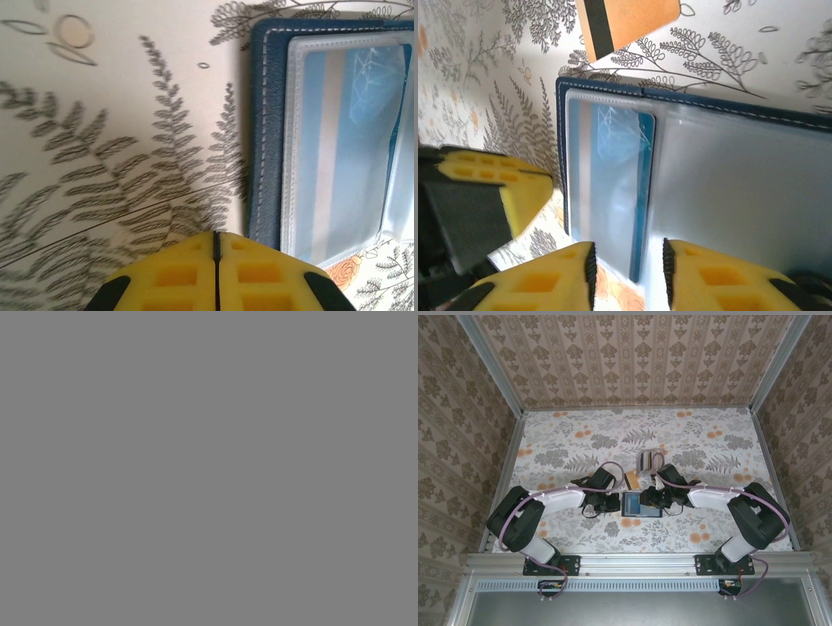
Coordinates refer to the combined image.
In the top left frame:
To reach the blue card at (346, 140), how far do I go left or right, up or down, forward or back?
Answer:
That's 4.9 cm to the right, 3.1 cm up and 2.2 cm forward.
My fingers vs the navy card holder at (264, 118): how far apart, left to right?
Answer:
Maybe 1.5 cm to the right.
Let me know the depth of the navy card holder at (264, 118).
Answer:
About 8.3 cm from the camera.
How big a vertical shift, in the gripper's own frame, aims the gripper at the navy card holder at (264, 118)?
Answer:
Offset is 4.3 cm up.
